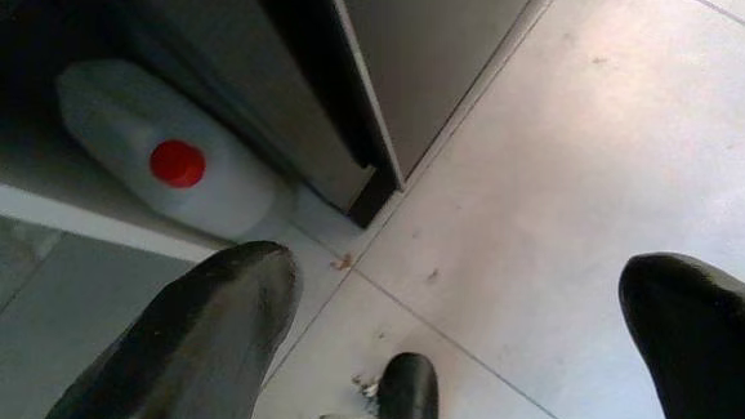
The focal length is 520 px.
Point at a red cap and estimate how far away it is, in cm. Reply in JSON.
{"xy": [175, 161], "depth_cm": 47.4}
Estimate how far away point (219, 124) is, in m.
0.507
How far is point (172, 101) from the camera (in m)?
0.478
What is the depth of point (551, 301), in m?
0.636
